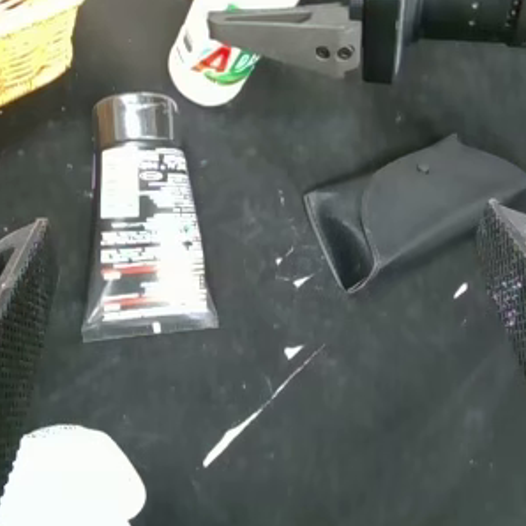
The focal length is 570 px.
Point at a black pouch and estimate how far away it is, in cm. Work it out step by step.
Position in the image: (394, 214)
Endpoints: (397, 160), (442, 247)
Size in the image = sqrt((442 - 397)^2 + (247 - 160)^2) = 98 px
Actual size ≈ 6.5 cm
Depth = focal length * actual size / size in the image = 570 * 6.5 / 98 = 37.8 cm
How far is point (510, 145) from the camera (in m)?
0.478
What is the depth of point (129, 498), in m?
0.202
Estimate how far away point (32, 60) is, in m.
0.311
